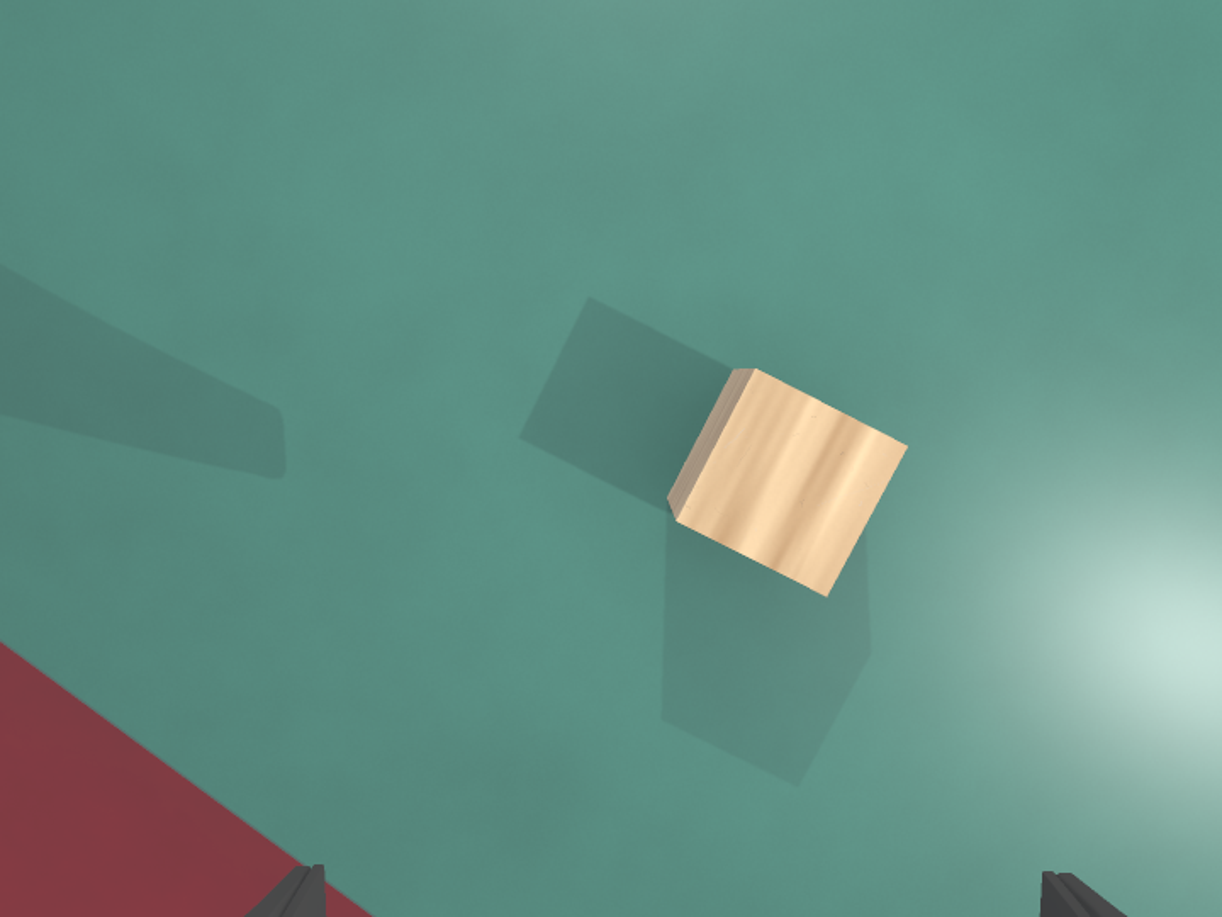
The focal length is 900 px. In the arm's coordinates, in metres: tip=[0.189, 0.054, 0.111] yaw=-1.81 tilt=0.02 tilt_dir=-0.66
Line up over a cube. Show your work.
Cube: at (783, 478)
Spot straight below the gripper: (648, 637)
Error right in the image ≈ 0.028 m
Error up in the image ≈ 0.047 m
Image right, in the arm's axes = (cos(yaw), sin(yaw)) = (cos(-1.81), sin(-1.81)) = (-0.237, -0.972)
Image up, in the arm's axes = (-sin(yaw), cos(yaw)) = (0.972, -0.237)
Move = error right × image right + error up × image up = 0.028 × (-0.237, -0.972) + 0.047 × (0.972, -0.237) = (0.039, -0.038) m
Goal = tip + move = (0.189, 0.054) + (0.039, -0.038) = (0.228, 0.016) m
Distance to move = √(0.039² + (-0.038)²) = 0.054 m
Lined up before moving (within 0.02 m)? 0.054 ≥ 0.02, so no
